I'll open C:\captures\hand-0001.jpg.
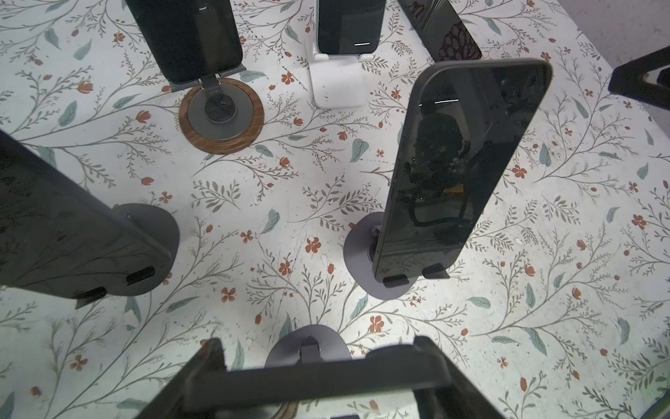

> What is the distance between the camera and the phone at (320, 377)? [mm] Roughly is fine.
60
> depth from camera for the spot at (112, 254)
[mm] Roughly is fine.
157
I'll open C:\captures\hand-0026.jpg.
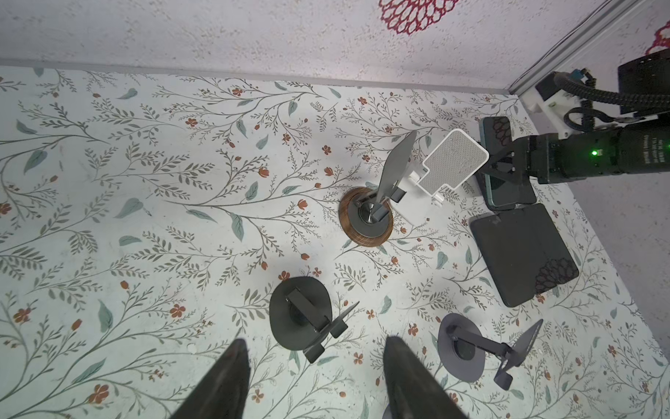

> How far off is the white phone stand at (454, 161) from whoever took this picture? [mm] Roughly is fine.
380
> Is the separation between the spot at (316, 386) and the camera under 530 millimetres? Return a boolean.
True
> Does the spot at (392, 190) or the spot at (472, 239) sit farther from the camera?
spot at (472, 239)
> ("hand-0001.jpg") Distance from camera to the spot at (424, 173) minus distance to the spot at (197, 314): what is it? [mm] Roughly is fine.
-82
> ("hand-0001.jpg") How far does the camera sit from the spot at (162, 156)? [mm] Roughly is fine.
257
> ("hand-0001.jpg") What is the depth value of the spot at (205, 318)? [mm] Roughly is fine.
222
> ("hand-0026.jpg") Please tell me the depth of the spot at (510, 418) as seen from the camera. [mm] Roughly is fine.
366
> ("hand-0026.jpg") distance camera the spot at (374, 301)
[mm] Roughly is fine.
357
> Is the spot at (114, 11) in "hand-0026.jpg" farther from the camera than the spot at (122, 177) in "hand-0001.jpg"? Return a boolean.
True
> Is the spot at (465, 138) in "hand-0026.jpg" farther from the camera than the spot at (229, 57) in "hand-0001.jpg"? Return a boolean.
True
